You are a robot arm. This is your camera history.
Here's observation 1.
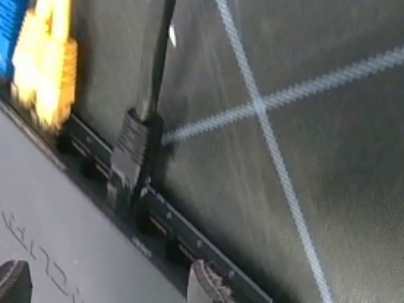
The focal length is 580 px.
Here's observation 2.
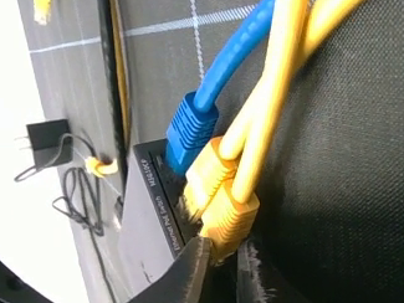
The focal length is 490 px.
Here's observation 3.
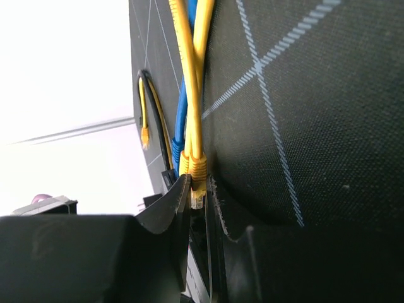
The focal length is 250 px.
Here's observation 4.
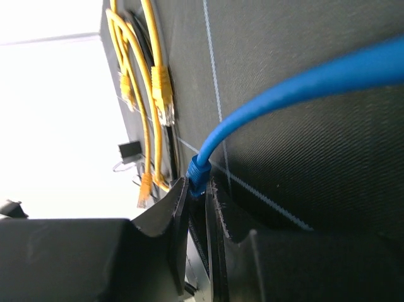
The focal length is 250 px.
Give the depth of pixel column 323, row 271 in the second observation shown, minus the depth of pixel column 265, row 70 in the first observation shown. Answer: -0.04 m
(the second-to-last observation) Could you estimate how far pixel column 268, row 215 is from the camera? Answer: 0.10 m
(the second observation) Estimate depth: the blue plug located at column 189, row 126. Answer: 0.14 m
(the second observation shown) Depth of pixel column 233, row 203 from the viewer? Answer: 0.13 m
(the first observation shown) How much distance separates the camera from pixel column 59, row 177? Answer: 0.19 m
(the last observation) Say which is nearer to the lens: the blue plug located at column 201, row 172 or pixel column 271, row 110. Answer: Pixel column 271, row 110
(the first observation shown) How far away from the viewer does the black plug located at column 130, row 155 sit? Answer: 0.18 m
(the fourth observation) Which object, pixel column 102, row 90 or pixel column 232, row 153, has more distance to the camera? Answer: Pixel column 102, row 90
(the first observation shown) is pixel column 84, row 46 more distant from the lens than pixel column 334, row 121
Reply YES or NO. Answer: YES
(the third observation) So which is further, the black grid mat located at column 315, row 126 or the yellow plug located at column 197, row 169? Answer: The yellow plug
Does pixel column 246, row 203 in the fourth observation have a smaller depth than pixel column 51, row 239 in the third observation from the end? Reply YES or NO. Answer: YES
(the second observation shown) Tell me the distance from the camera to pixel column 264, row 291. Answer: 0.09 m
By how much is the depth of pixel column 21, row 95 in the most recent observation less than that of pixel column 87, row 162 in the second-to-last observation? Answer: 0.15 m
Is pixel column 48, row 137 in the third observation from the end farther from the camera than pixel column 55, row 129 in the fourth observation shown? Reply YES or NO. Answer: NO
